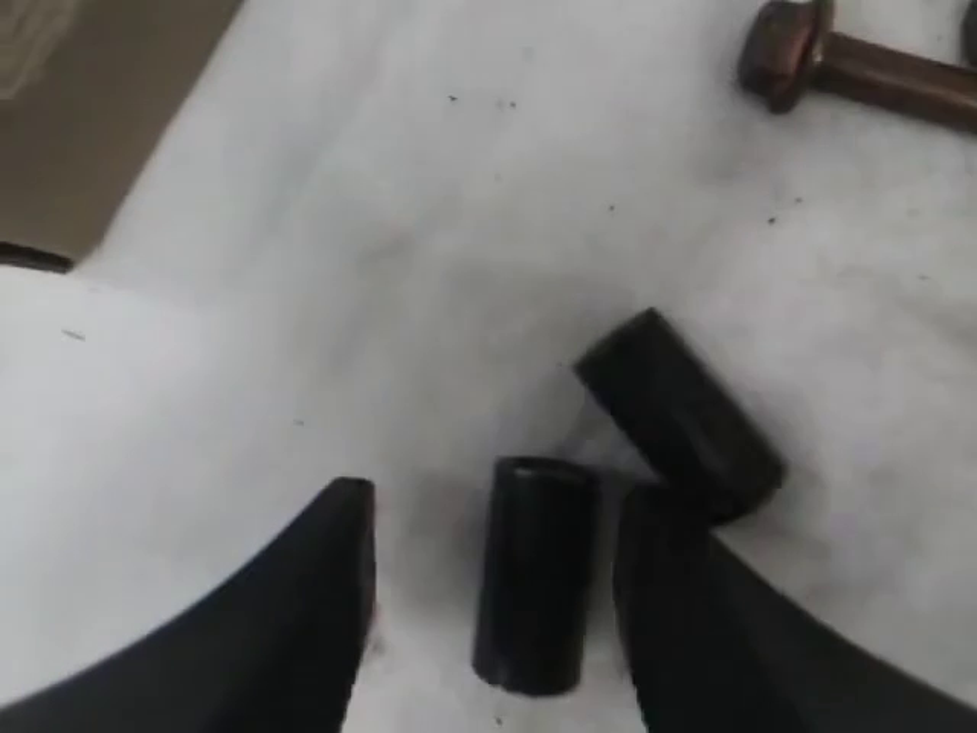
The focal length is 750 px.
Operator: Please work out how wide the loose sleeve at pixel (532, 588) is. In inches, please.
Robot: 0.7
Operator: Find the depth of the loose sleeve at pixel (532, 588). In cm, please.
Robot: 11.6
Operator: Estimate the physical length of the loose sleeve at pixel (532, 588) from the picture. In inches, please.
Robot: 1.4
